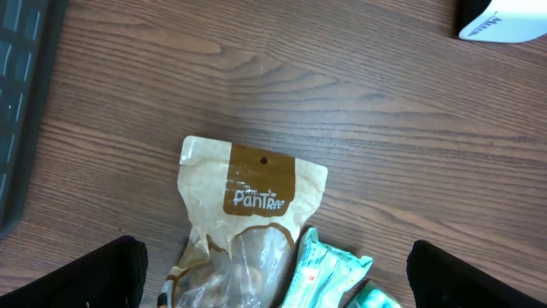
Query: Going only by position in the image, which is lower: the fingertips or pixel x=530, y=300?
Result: Pixel x=530, y=300 is lower in the image.
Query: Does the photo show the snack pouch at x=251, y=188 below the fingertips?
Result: No.
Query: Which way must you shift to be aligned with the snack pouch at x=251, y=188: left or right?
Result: Left for the snack pouch at x=251, y=188.
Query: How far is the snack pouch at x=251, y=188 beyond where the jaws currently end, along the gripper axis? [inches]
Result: I'd say 5.6 in.
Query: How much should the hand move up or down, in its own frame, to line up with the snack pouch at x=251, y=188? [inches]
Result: It's 2.6 in down in the gripper's frame.
